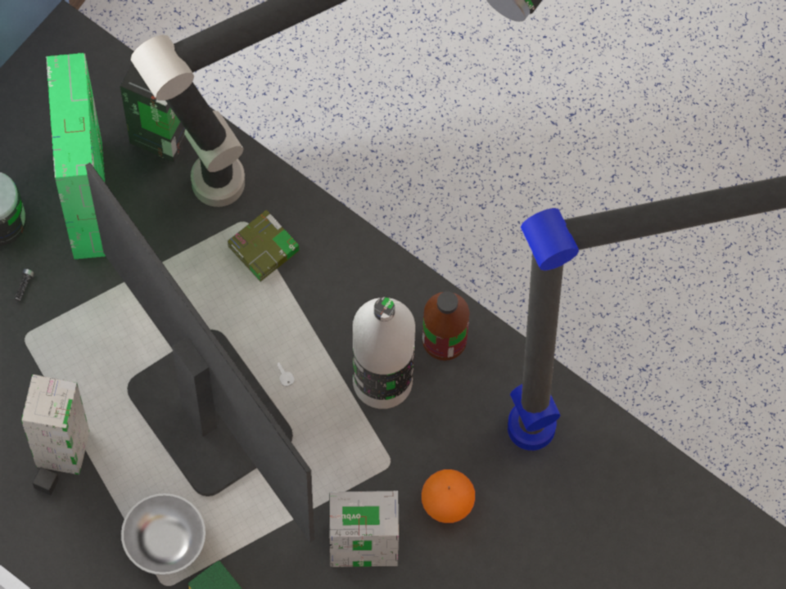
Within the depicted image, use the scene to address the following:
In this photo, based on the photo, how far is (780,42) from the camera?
221.85 inches

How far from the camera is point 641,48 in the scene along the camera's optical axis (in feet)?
18.46

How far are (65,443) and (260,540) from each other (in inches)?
12.80

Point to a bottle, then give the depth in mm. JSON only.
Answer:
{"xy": [383, 352], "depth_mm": 4363}

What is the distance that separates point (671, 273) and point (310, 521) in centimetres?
134.5

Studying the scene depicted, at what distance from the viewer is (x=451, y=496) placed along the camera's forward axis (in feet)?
14.65

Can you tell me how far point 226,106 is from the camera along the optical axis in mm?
5578

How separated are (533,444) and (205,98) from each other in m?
1.31

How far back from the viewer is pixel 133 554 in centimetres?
448.3

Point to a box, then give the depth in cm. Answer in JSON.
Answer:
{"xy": [263, 245], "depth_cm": 464.6}

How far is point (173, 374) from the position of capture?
180.70 inches

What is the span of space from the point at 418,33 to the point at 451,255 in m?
0.43

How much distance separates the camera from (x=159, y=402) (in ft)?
15.01

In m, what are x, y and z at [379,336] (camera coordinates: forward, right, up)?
(4.344, -0.019, -0.059)

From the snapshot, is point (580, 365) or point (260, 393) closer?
point (260, 393)

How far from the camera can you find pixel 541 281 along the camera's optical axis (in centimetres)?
393.6

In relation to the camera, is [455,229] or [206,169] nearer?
[206,169]

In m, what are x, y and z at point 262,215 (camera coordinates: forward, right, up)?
(4.663, -0.196, 0.119)
